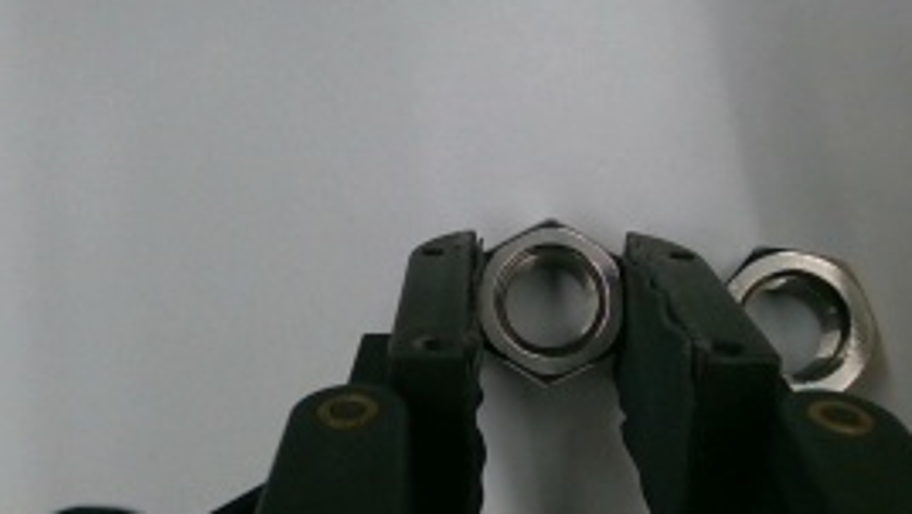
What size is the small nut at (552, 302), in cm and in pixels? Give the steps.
Actual size ≈ 1.8 cm
Endpoints: (497, 247), (603, 353)
Apparent size = √((603 - 497)² + (353 - 247)²) = 150 px
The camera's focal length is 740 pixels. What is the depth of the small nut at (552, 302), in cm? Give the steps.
Distance from the camera = focal length × actual size / apparent size = 740 × 1.8 / 150 = 8.9 cm
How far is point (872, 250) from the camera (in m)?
0.11
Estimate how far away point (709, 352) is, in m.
0.07
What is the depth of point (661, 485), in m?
0.08
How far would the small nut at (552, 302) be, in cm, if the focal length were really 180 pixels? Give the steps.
Distance from the camera = focal length × actual size / apparent size = 180 × 1.8 / 150 = 2.2 cm
